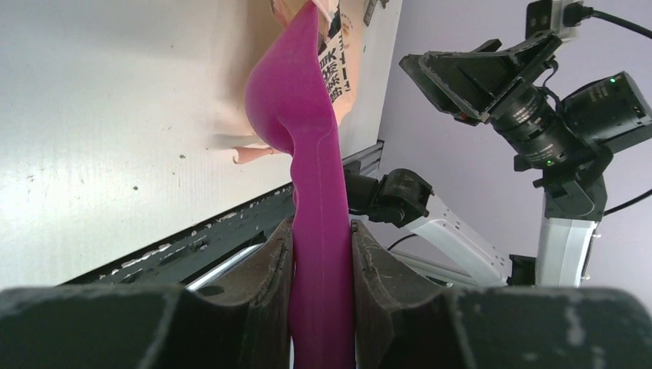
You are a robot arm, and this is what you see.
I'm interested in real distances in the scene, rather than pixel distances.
[request] Calculate the distance from the spot at (256, 274) to the spot at (566, 265). Reply in plain English.
[reply] Measured point to point, the spot at (256, 274) and the spot at (566, 265) are 20.0 in apart.
[request] Determine whether the spot at (566, 265) is positioned at a distance of less than 30 in from the camera. Write 1 for yes and 0 for no.
[reply] 1
[request] Distance between the spot at (603, 201) and the spot at (485, 65) please
Reply in plain English.
[reply] The spot at (603, 201) and the spot at (485, 65) are 9.0 in apart.
[request] Estimate the camera's range to the spot at (603, 201). Reply in plain English.
[reply] The estimated depth of the spot at (603, 201) from the camera is 15.0 in.
